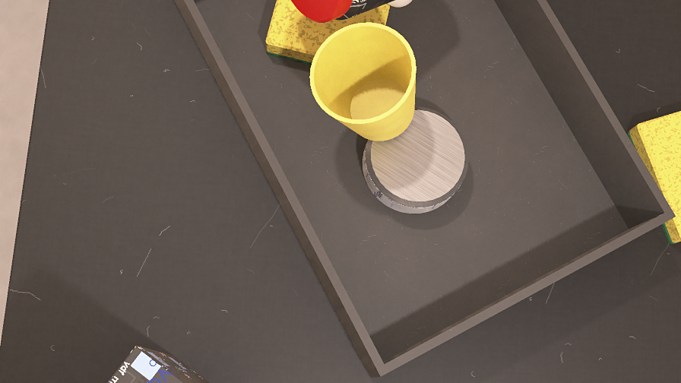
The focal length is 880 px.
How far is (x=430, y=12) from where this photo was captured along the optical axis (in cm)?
78.2

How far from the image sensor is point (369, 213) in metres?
0.74

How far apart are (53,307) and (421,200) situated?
1.008ft

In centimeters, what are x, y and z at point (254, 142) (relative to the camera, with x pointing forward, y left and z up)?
(69.6, 6.7, 3.9)

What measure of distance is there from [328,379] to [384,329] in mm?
61

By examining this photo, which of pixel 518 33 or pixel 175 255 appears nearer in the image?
pixel 175 255

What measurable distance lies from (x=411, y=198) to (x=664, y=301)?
23.5 cm

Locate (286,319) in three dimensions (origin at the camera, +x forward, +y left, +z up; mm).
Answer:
(719, 44, -104)

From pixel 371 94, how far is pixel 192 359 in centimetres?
25.8

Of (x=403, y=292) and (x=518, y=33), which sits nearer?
(x=403, y=292)

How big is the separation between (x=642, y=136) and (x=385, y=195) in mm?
227

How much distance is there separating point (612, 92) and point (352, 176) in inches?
9.65

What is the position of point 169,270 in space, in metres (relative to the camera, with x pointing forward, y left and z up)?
(0.722, 0.139, -0.064)

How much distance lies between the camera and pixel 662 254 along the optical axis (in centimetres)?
75.1

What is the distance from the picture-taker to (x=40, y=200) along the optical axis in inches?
28.62

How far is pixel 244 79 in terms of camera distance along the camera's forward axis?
0.76 m

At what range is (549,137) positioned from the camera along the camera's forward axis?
2.507 feet

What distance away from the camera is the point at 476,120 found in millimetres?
763

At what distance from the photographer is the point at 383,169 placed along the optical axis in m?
0.71

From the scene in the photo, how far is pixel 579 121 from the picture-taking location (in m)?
0.74
